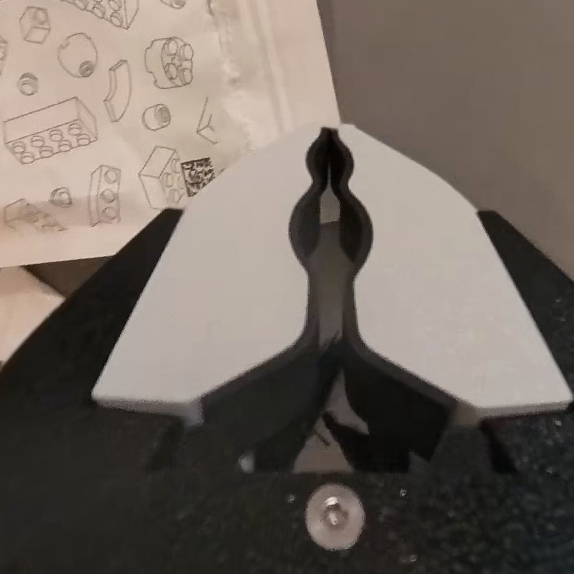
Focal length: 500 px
I'd like to know how much farther the grey table @ (509, 53) is than the spot at pixel (113, 286) from where the camera is. -> 3.1 centimeters
Okay, the spot at pixel (438, 302) versus the spot at pixel (358, 17): which one's closer to the camera? -> The spot at pixel (438, 302)
is the camera less than 6.4 centimeters away from the spot at pixel (421, 62)
Reply YES or NO. -> NO
